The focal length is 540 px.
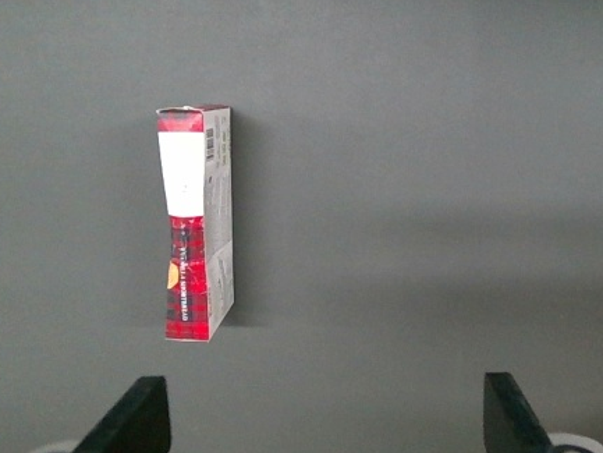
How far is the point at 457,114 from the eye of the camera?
20.33 inches

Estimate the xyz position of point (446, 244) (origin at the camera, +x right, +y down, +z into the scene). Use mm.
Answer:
(150, 19, 549)

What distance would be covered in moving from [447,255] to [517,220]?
80 mm

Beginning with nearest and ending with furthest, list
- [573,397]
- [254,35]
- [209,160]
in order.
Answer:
[209,160] < [254,35] < [573,397]

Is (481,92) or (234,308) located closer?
(481,92)

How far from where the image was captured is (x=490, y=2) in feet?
1.60

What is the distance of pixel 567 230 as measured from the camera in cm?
53.0

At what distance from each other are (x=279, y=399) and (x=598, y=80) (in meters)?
0.47

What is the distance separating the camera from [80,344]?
62.0cm

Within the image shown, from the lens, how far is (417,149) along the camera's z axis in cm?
52.9

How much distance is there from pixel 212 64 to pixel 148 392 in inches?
17.48

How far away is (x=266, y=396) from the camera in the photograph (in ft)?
2.01

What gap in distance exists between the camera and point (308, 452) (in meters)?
0.62

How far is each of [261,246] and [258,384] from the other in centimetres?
15.7

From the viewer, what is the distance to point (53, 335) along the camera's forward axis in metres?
0.62

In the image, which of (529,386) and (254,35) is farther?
(529,386)

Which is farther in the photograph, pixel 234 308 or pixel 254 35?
pixel 234 308

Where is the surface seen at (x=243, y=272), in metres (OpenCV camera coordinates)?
(-0.060, 0.048, 0.583)

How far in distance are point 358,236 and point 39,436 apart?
43.2cm

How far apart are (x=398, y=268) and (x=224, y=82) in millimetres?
256

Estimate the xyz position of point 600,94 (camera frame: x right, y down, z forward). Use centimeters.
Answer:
(29.2, -12.9, 49.4)

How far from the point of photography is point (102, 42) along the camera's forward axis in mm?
537

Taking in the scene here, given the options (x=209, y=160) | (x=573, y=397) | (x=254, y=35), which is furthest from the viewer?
(x=573, y=397)
